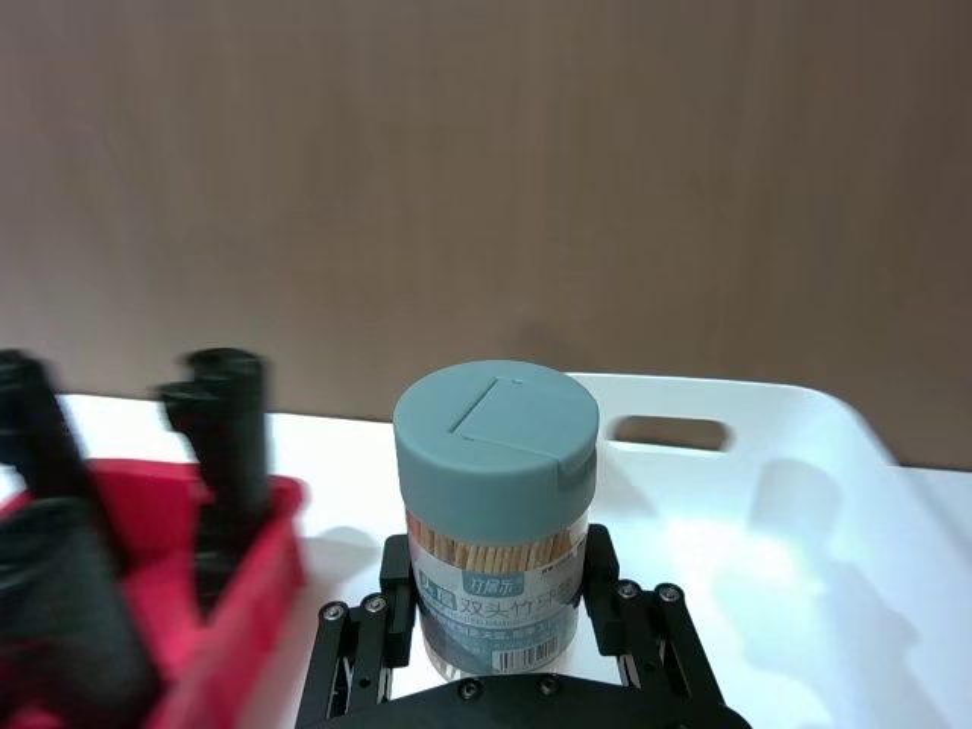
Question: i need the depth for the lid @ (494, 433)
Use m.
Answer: 0.122 meters

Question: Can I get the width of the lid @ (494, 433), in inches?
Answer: 1.6 inches

